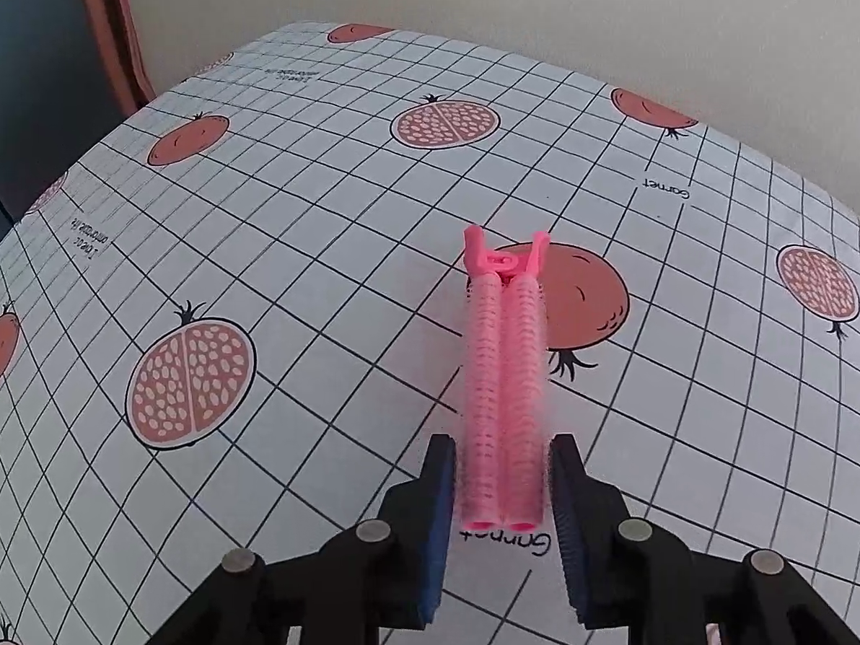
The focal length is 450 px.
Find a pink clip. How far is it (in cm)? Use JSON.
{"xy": [481, 260], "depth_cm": 15.0}
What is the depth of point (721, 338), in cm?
19.1
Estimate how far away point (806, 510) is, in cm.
14.8
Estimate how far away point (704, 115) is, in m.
0.337
